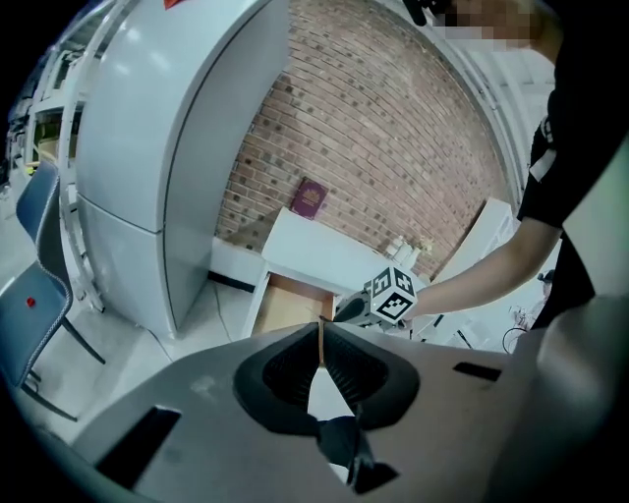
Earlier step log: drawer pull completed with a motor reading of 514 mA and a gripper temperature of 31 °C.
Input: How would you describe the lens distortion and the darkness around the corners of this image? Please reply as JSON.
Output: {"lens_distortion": "strong fisheye curvature", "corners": "dark, almost black"}
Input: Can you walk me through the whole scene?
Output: The camera looks past a dark gripper toward a white piece of furniture with an open drawer, set against a brick wall with a dark red booklet-like item in front of it. On the left are a tall, glossy pale unit and a blue chair with a small red object on its seat. On the right, a person in a dark short-sleeved top, whose face is blurred out, extends an arm toward a cube with black-and-white square markers.
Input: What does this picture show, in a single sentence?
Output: A fisheye view from a gripper shows a room with a brick wall, a tall pale cabinet-like unit, an open drawer and a person reaching in from the right with a device covered in black-and-white markers.
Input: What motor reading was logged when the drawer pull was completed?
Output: The logged motor reading was 514 mA.
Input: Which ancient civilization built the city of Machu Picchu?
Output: Machu Picchu was built by the Inca civilization.
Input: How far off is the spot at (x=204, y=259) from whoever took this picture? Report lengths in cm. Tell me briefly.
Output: Estimated at 80.8 cm.
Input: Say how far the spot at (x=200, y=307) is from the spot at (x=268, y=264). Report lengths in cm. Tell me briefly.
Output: Best guess: 75.6 cm.
